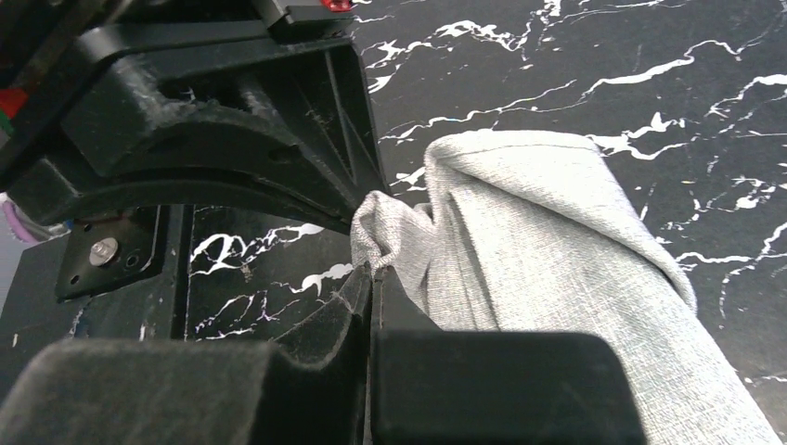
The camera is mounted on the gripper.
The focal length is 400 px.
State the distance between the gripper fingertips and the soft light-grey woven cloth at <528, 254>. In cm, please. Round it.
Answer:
7 cm in a straight line.
